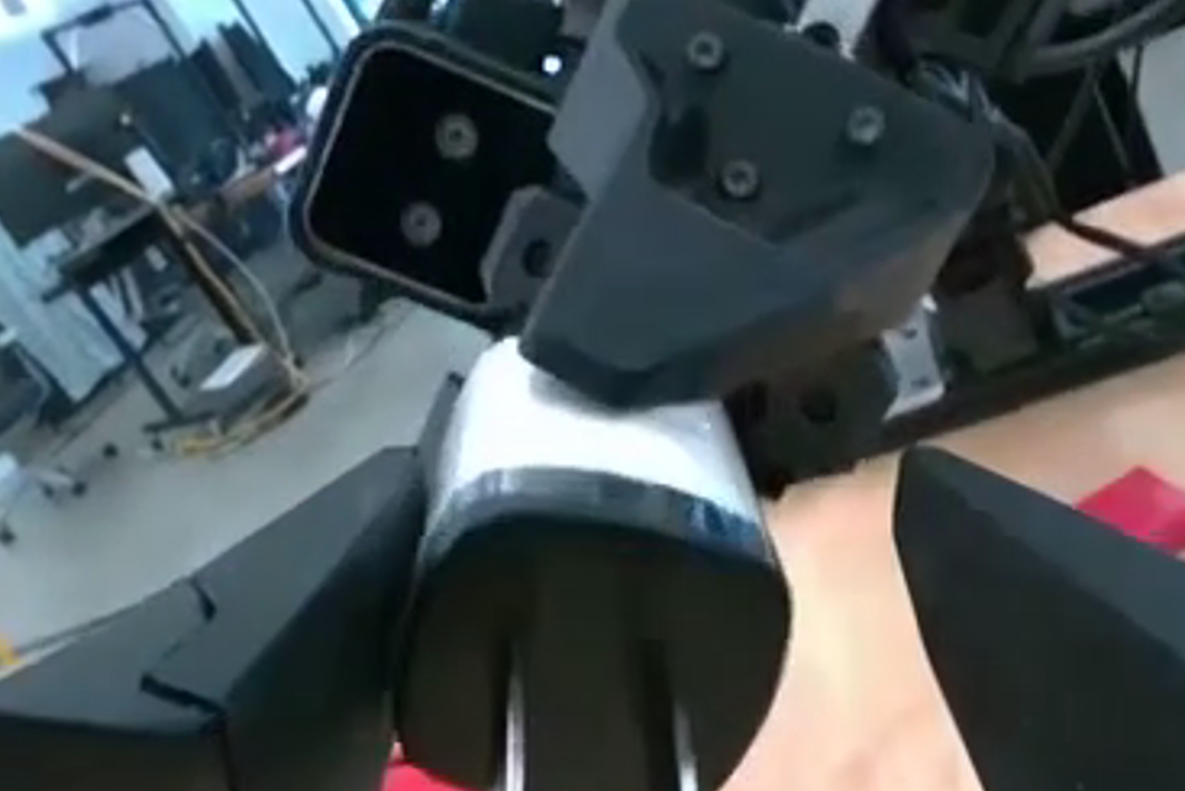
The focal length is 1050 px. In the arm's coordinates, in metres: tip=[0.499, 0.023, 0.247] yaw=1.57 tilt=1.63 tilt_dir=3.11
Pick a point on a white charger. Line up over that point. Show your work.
White charger: pixel (589, 579)
Spot straight below the gripper: (660, 482)
Offset right in the picture ≈ -0.006 m
Offset up in the picture ≈ -0.023 m
Picture right, in the arm's axes = (cos(yaw), sin(yaw)) = (cos(1.57), sin(1.57)) = (0.001, 1.000)
Picture up, in the arm's axes = (-sin(yaw), cos(yaw)) = (-1.000, 0.001)
Move = offset right × picture right + offset up × picture up = -0.006 × (0.001, 1.000) + (-0.023) × (-1.000, 0.001) = (0.023, -0.006) m
Goal = tip + move = (0.499, 0.023) + (0.023, -0.006) = (0.522, 0.017) m
Distance to move = √(0.023² + (-0.006)²) = 0.024 m
Lined up before the move (within 0.02 m)? 0.024 ≥ 0.02, so no
